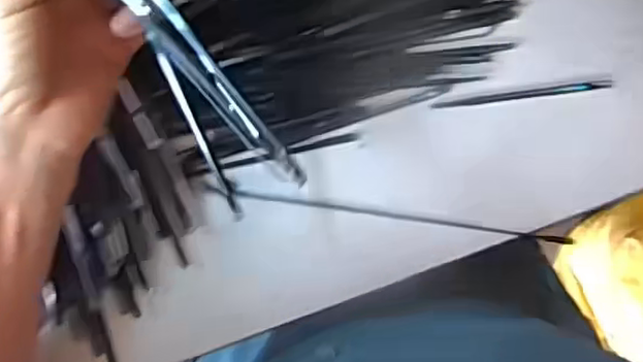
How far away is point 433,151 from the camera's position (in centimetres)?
36.1

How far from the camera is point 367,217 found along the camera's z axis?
362mm

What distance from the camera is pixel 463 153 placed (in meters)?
0.360

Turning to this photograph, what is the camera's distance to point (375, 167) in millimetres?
363

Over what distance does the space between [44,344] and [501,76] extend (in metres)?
0.272

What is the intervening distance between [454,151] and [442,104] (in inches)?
1.01

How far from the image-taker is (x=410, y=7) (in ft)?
1.177

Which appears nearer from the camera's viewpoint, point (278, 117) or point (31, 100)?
point (31, 100)

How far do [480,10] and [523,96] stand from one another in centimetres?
5.1

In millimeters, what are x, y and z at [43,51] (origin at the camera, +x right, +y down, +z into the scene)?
(-104, -49, 270)

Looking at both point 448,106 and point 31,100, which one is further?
point 448,106

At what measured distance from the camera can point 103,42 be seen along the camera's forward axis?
306mm

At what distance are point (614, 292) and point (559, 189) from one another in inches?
26.33

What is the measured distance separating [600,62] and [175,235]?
24.3 cm

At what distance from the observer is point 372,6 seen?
0.358 meters

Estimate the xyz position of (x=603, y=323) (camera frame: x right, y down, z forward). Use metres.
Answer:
(0.433, 0.219, 0.998)

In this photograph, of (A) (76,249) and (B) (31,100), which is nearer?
(B) (31,100)

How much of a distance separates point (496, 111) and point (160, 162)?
6.98 inches

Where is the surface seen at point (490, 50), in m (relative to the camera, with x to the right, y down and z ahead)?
(0.091, -0.070, 0.359)

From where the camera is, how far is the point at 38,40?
10.49 inches

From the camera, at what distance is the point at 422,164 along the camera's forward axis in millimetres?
362
